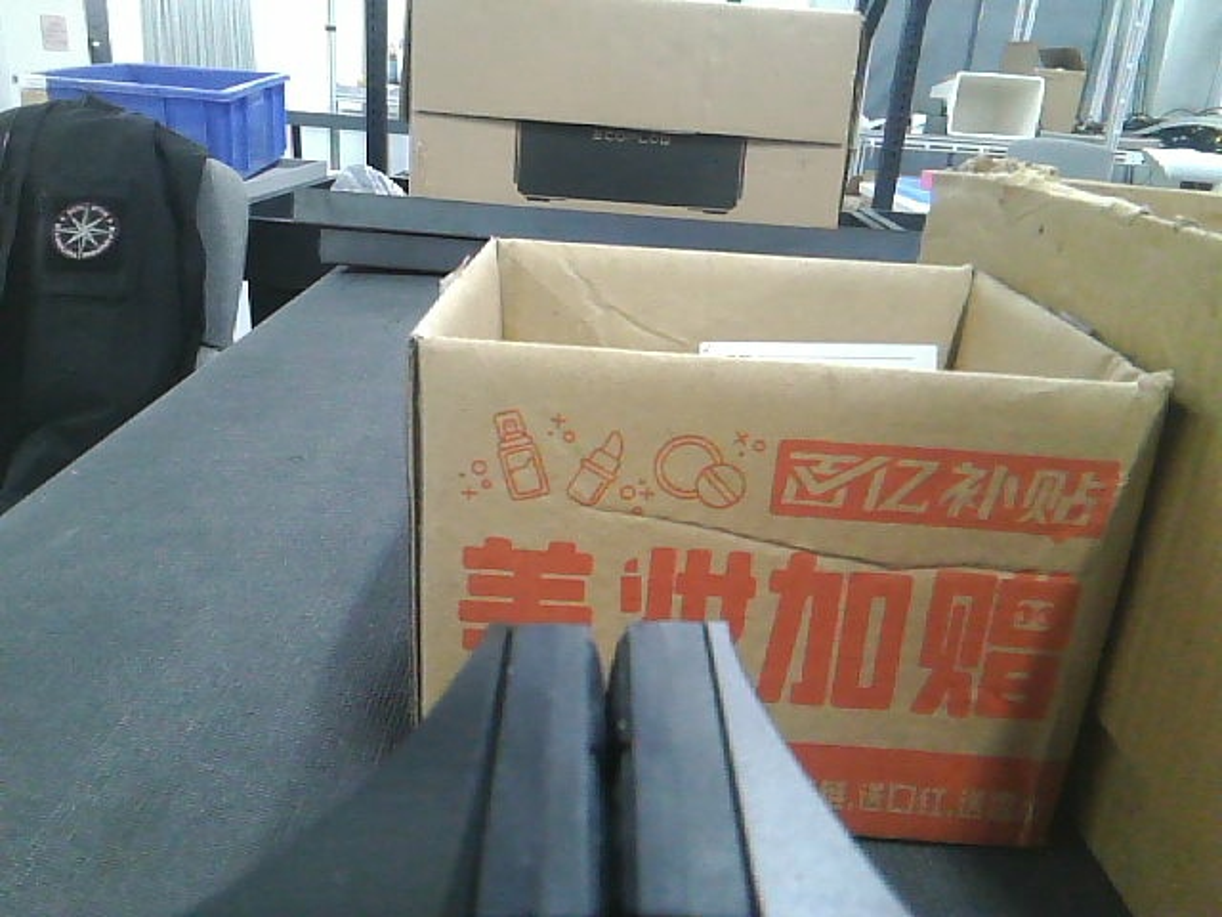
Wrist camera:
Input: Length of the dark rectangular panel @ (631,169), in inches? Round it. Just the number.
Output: 9
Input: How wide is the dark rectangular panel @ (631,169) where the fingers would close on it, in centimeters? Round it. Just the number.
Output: 7
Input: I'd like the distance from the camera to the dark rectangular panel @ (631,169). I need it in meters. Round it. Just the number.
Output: 0.97
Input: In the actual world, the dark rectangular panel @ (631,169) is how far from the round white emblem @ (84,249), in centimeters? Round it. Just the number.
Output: 60
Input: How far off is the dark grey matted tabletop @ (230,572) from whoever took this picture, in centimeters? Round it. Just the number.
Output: 43
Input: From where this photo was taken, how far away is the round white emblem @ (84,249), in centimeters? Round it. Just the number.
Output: 104
